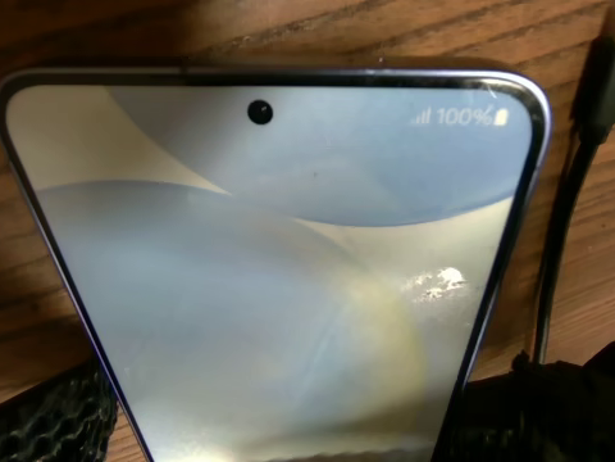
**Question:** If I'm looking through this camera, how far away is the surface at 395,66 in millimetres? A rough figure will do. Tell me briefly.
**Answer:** From where the picture was taken, the surface at 395,66 is about 82 millimetres away.

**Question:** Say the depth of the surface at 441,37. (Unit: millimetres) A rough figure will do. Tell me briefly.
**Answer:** The surface at 441,37 is at a depth of 82 millimetres.

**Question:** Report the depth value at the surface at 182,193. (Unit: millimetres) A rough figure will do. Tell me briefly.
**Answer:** The distance between the lens and the surface at 182,193 is 71 millimetres.

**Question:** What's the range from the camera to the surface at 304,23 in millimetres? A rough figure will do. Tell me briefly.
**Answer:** In camera coordinates, the surface at 304,23 has a depth of 71 millimetres.

